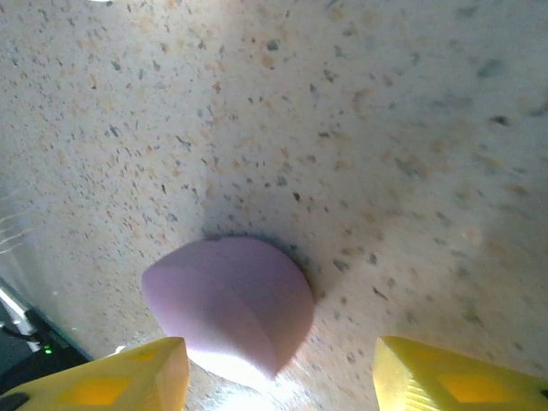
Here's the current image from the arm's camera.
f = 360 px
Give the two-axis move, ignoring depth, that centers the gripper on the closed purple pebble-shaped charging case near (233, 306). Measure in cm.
Left 1.2 cm; up 1.3 cm
